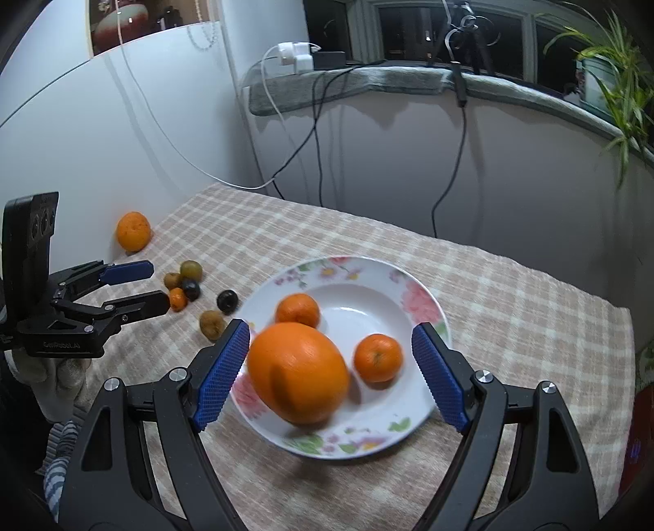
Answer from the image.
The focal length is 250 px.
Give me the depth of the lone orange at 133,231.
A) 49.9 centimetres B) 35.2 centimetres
B
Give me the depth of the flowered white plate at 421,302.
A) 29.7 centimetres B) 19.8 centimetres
B
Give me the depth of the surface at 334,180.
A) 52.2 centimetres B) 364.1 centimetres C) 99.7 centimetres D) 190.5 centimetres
A
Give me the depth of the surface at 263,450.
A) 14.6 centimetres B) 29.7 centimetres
A
